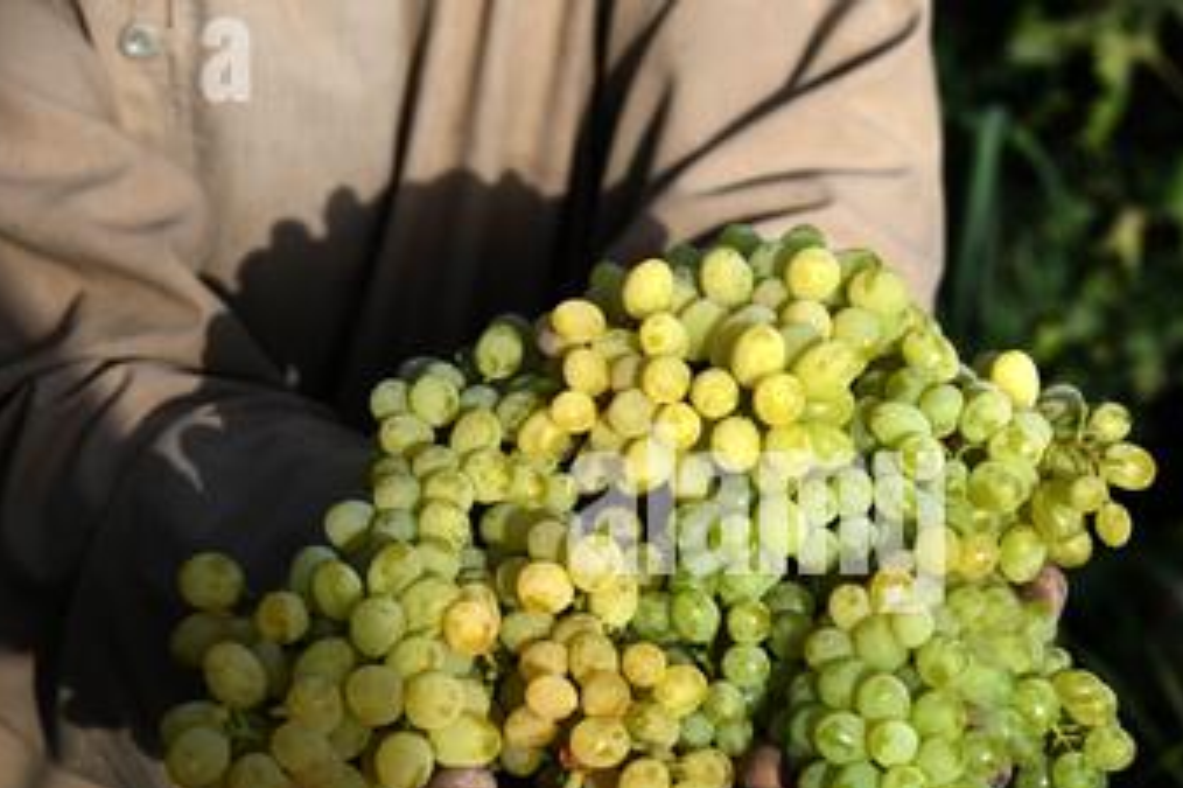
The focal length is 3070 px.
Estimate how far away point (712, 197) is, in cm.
110.7
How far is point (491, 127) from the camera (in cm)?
115.2
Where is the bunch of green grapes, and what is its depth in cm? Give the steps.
Location: (684, 593)
Edge pixels: (180, 656), (1125, 530)
Apparent span = sqrt((1125 - 180)^2 + (656 - 530)^2) = 953 px
Real span: about 28.9 cm
Distance = focal length * real span / apparent span = 3070 * 28.9 / 953 = 93.1 cm
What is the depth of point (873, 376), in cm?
95.7
